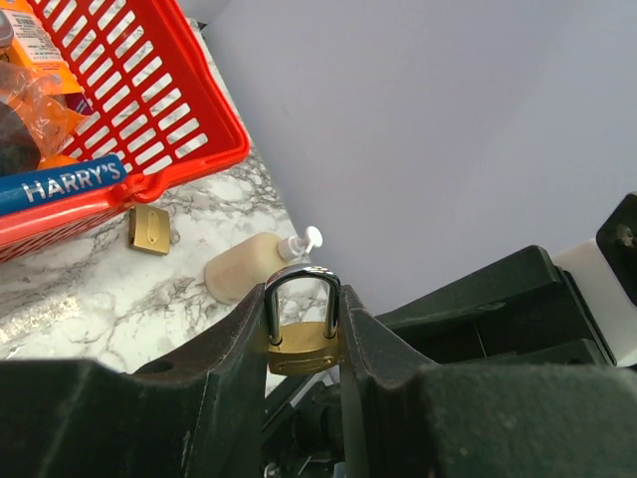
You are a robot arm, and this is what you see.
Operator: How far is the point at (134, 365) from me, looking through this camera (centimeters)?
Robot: approximately 44.9 cm
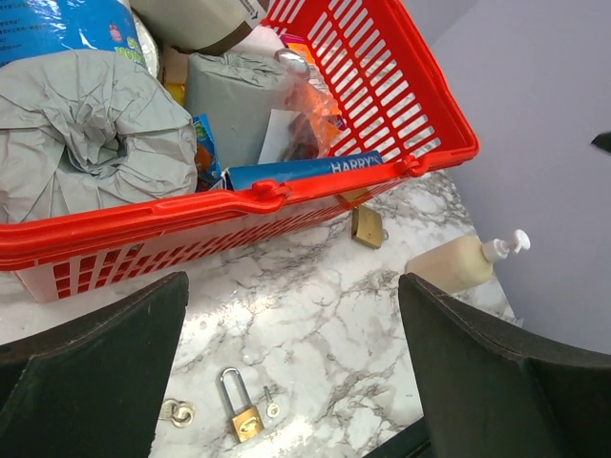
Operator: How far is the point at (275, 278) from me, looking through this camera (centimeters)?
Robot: approximately 48.7 cm
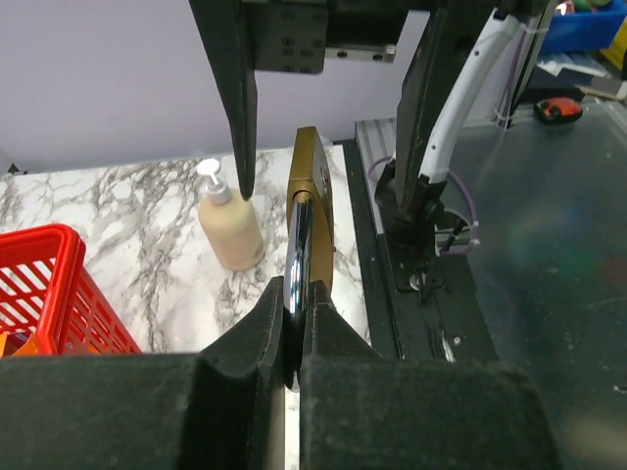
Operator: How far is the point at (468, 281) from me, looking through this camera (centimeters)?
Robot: approximately 56.2 cm
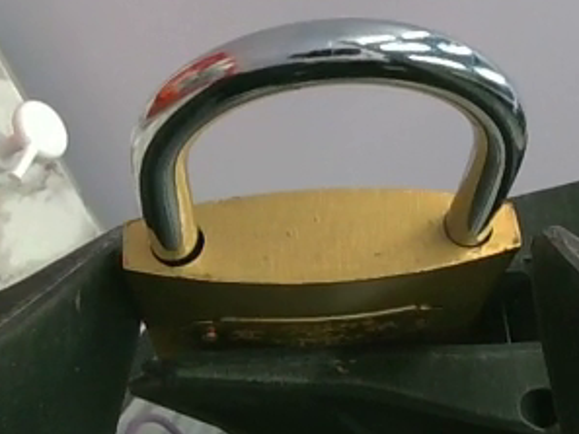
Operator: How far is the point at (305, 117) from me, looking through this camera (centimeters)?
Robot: approximately 66.0 cm
